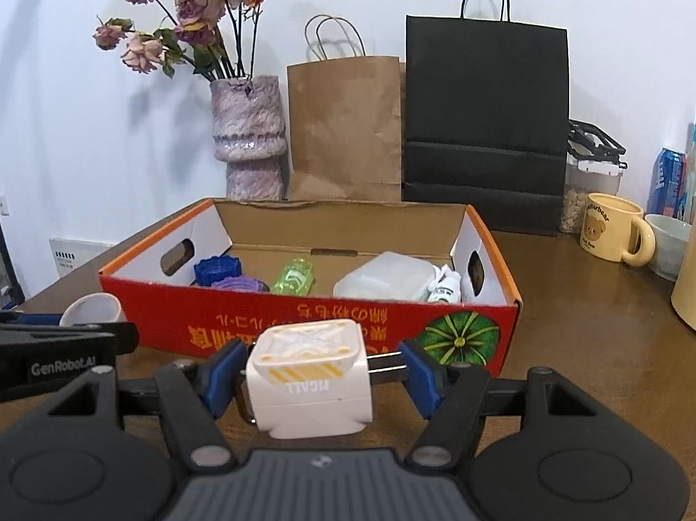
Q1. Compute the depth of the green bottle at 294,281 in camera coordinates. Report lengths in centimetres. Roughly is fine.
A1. 35

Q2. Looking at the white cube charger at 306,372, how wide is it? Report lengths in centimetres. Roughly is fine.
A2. 4

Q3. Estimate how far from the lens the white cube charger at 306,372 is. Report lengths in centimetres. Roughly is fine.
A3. 11

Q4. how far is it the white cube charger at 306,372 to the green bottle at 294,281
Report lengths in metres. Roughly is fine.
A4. 0.24

